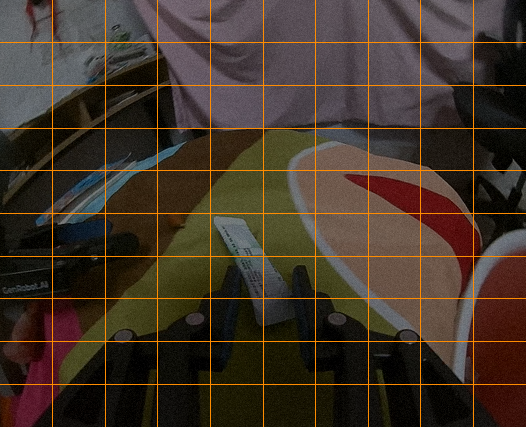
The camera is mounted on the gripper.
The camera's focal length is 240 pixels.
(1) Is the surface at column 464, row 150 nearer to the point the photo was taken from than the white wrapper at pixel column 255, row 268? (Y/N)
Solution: N
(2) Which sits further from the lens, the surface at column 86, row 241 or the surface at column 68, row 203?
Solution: the surface at column 68, row 203
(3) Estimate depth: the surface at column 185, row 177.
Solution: about 0.251 m
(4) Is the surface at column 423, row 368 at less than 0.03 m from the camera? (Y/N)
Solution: N
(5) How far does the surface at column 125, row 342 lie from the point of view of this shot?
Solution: about 0.061 m
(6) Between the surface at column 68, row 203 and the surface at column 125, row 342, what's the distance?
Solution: about 0.359 m
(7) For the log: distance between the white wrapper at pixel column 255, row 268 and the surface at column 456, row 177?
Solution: about 1.113 m
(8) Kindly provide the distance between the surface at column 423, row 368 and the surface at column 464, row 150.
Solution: about 1.074 m
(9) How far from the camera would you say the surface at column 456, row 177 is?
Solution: about 0.796 m
